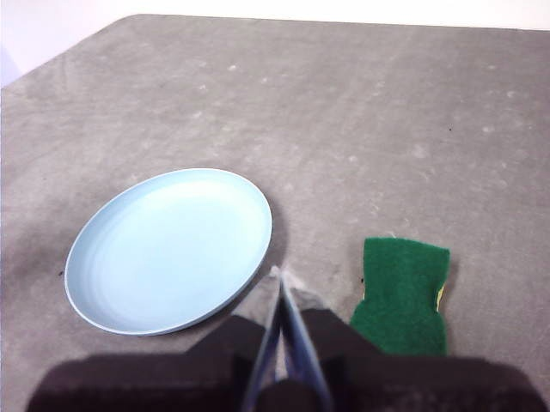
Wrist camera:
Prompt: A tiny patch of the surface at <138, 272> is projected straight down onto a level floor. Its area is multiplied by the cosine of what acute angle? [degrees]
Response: 2

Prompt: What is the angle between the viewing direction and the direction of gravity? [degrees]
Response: 45

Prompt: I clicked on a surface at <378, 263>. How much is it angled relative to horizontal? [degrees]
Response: 23

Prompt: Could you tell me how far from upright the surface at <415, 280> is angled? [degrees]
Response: 72

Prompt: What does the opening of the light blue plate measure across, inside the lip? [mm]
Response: 189

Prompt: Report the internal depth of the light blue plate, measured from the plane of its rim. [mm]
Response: 21

